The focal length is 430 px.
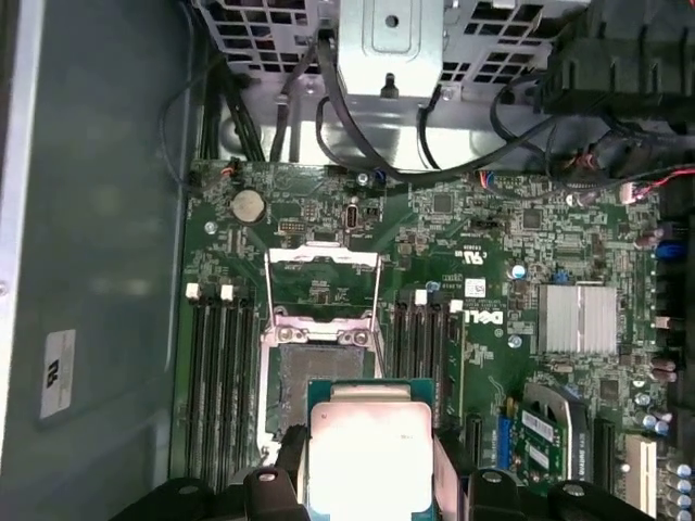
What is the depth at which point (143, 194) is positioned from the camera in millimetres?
220

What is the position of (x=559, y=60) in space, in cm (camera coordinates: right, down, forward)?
(10.6, -10.2, 21.0)

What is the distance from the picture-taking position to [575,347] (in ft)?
0.85

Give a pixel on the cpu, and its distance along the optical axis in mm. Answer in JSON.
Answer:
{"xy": [369, 449], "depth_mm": 148}

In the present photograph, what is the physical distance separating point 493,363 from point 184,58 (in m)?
0.27

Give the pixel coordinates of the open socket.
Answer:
[320,375]

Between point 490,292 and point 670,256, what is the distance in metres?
0.12

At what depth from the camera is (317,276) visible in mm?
272

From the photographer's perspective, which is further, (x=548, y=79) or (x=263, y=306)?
(x=263, y=306)

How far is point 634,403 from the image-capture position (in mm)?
270

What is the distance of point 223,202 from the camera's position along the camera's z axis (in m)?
0.27

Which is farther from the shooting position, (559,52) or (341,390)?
(559,52)

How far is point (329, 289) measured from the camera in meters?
0.27

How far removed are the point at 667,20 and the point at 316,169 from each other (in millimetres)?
196

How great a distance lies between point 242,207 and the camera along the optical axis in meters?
0.27

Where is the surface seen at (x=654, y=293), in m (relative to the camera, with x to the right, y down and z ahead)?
(0.198, 0.018, 0.274)

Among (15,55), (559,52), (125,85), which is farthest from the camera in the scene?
(559,52)

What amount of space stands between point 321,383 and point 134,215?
130 millimetres

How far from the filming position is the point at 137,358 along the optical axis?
22.2 cm
